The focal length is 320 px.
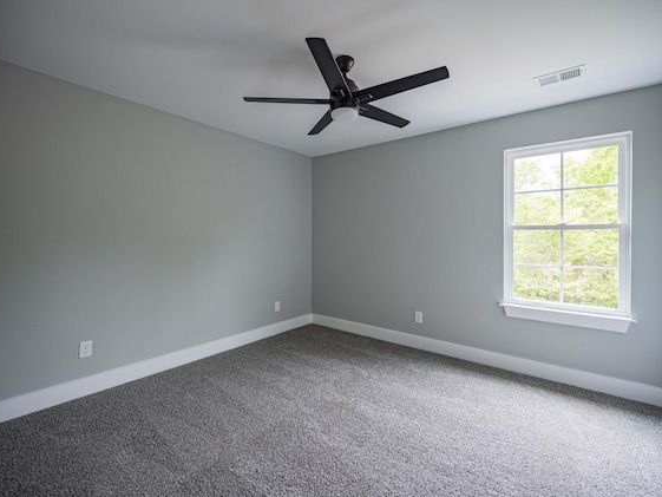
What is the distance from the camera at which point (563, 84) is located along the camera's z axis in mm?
2434

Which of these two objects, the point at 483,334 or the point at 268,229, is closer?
the point at 483,334

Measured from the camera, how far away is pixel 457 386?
9.04 feet

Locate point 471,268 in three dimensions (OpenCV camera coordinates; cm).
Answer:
(149, 21, 332)

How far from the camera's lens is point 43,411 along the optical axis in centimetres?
240

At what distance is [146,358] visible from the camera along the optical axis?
3.03 meters

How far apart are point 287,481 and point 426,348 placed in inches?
93.5

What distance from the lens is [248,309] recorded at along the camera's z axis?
3.94 metres

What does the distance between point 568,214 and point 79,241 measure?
418 cm

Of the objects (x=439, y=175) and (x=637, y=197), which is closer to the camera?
(x=637, y=197)

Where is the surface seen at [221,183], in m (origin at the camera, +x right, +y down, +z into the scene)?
(-1.23, -0.73, 3.64)

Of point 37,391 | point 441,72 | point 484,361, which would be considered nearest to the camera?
point 441,72

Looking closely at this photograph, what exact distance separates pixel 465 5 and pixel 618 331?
2690mm

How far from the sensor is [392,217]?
12.9ft

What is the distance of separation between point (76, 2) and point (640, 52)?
11.0ft

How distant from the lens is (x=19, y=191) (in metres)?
2.38

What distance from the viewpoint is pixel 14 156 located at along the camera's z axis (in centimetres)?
236

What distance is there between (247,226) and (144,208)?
1143 mm

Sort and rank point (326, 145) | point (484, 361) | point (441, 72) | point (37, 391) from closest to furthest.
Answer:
point (441, 72)
point (37, 391)
point (484, 361)
point (326, 145)

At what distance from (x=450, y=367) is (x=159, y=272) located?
3.00m

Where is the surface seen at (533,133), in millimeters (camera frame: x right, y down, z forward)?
(1912, -1075, 2933)

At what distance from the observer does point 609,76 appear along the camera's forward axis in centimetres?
229

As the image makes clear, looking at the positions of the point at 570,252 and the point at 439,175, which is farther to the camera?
the point at 439,175
